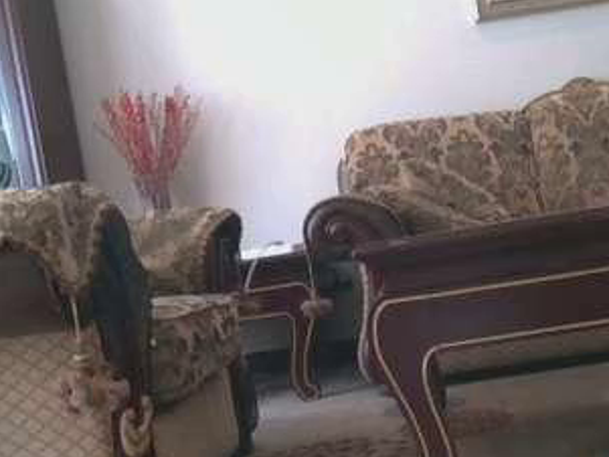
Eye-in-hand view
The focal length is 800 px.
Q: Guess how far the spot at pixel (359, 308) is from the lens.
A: 2862 millimetres
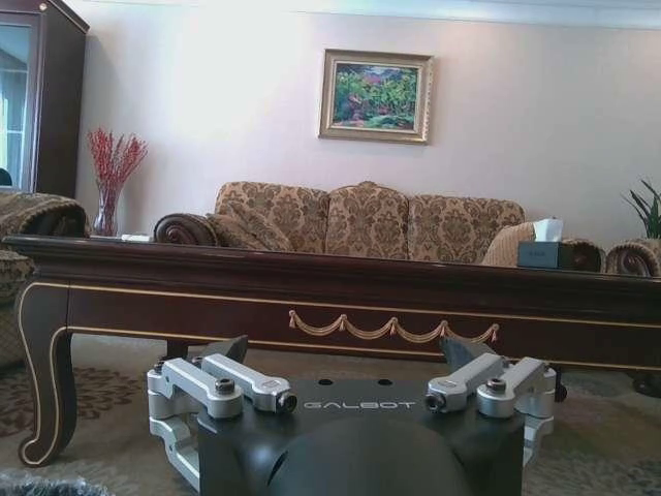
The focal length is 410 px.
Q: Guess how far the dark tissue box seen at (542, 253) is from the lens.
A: 1201 millimetres
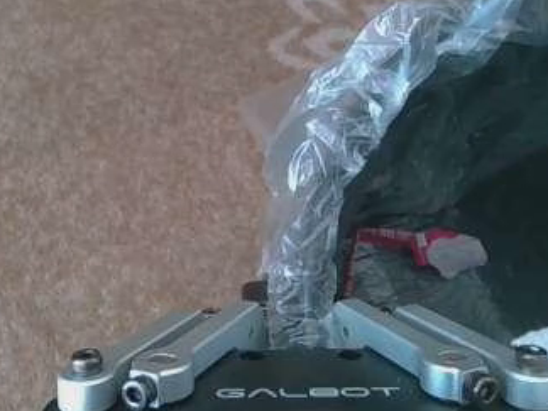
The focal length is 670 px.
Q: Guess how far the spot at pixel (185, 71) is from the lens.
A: 516 millimetres
